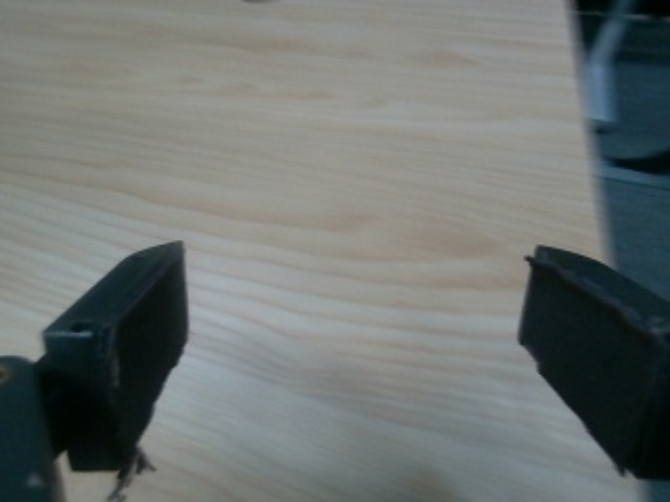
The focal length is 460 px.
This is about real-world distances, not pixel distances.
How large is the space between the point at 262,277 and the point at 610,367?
121mm

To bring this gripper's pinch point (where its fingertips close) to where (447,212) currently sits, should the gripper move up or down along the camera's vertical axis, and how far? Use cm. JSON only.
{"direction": "up", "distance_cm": 2.3}

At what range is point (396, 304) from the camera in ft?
0.539

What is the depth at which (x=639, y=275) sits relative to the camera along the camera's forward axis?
95.2 centimetres

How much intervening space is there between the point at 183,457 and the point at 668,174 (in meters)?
1.372

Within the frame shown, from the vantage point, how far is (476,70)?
0.940 feet

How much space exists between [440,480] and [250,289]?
0.291 feet

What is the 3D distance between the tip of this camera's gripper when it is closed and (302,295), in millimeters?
57

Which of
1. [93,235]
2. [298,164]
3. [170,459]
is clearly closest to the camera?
[170,459]

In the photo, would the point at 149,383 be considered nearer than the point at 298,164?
Yes

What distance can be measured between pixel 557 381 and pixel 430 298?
0.254 feet

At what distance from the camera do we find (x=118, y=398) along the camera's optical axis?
2.62 inches

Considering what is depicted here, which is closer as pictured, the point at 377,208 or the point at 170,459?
the point at 170,459

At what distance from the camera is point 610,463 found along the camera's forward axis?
0.127 m

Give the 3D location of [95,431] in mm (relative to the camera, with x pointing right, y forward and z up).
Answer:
(-36, 66, -27)

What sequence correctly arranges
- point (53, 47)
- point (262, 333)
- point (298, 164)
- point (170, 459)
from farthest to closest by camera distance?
point (53, 47), point (298, 164), point (262, 333), point (170, 459)

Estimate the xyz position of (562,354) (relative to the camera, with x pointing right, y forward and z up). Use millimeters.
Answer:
(43, 89, -20)

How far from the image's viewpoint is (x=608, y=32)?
1440 mm

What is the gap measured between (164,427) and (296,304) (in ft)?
0.193

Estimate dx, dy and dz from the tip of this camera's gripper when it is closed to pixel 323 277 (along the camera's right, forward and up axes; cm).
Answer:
(-0.7, 6.0, -0.4)

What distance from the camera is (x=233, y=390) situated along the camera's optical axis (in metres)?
0.141

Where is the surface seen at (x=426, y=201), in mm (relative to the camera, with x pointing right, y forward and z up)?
(40, 202, 22)

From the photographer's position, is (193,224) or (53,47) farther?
(53,47)

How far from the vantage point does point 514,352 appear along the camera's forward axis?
0.495ft

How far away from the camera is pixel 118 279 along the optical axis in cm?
7.8

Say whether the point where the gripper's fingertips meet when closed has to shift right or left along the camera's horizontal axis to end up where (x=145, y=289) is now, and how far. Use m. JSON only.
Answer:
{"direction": "left", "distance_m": 0.035}

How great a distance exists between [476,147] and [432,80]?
0.073 metres
